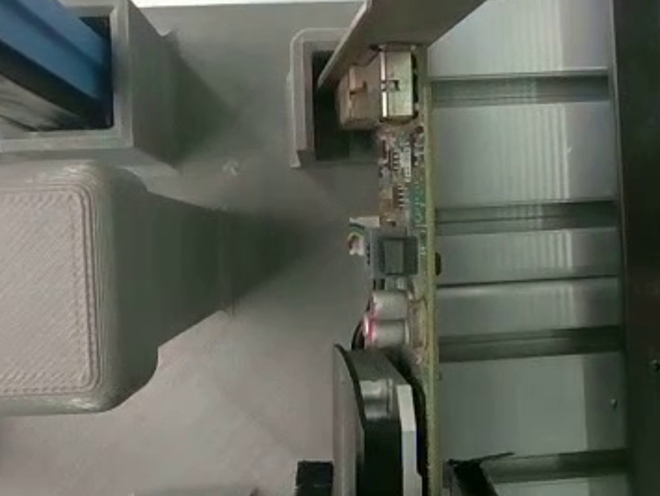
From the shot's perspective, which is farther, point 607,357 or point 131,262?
point 607,357

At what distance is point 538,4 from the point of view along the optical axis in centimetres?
22.5

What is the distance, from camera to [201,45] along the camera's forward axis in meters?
0.222

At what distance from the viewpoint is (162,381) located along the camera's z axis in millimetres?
224

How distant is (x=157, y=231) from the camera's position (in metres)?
0.102

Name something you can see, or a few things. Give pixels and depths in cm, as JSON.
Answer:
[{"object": "card", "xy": [400, 253], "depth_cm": 15.1}]

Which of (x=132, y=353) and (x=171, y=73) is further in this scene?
(x=171, y=73)

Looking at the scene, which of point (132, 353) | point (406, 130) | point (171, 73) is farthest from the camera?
point (171, 73)

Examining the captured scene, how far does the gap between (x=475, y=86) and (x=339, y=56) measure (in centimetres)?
9.0

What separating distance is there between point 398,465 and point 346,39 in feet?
0.271

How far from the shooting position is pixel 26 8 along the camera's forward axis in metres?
0.137

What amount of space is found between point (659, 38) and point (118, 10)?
5.83 inches

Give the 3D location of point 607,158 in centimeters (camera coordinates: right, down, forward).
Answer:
(8.6, -2.8, 22.5)

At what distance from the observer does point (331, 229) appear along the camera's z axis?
0.730ft

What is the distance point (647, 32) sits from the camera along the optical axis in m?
0.207

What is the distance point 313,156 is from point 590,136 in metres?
0.092

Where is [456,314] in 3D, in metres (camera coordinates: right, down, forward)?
(0.040, 0.021, 0.228)

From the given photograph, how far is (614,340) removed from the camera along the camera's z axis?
226 millimetres
